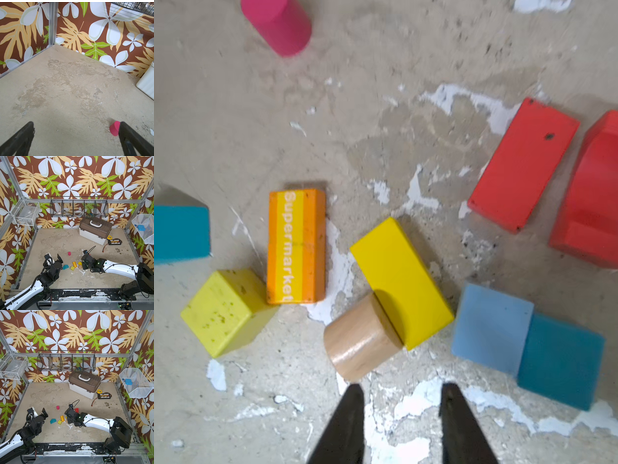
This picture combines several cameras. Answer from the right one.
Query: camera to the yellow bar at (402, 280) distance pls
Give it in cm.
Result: 17.0
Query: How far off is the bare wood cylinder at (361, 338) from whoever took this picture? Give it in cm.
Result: 15.7
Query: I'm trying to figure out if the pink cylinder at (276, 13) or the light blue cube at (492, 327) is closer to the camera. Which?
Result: light blue cube
